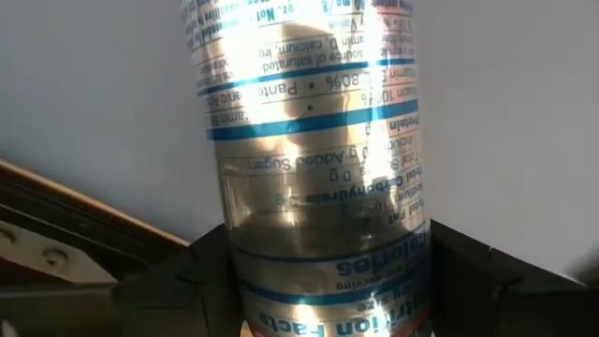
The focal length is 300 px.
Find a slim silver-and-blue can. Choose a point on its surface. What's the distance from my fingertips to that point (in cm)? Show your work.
Where the fingertips would meet: at (330, 224), depth ~ 11.0 cm
Slim silver-and-blue can: at (314, 160), depth ~ 6.2 cm
Ahead = object depth - fingertip depth = 6.2 - 11.0 = -4.8 cm
Right of the fingertips ~ -0.8 cm
Down from the fingertips ~ -2.1 cm
Distance = sqrt(ahead**2 + right**2 + down**2) = sqrt((-4.8)**2 + (-0.8)**2 + (-2.1)**2) = 5.3 cm
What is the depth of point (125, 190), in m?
0.123
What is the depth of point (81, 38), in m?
0.095
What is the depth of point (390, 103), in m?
0.066
